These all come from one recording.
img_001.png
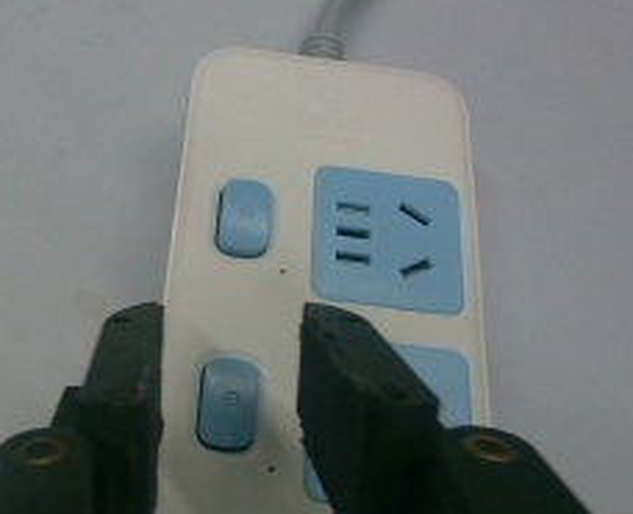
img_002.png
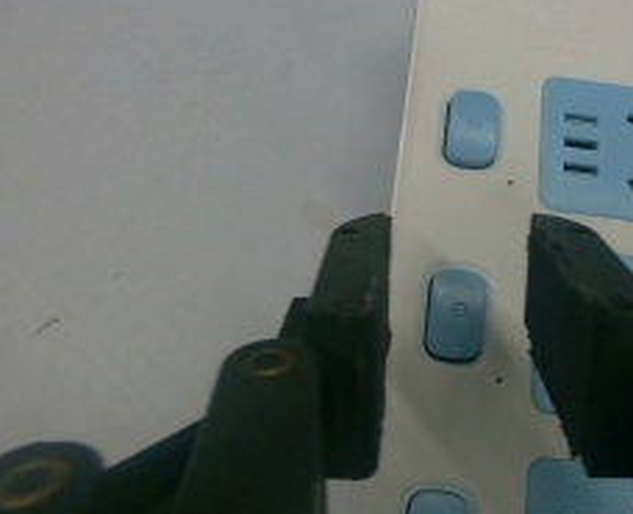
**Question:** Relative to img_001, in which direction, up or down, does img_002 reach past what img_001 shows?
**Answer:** Down.

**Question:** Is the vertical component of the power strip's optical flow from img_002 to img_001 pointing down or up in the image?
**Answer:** Down.

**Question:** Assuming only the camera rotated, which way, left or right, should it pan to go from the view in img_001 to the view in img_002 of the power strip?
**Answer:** Left.

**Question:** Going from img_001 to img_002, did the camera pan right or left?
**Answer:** Left.

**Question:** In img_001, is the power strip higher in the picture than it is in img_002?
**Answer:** No.

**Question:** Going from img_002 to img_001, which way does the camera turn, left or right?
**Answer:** Right.

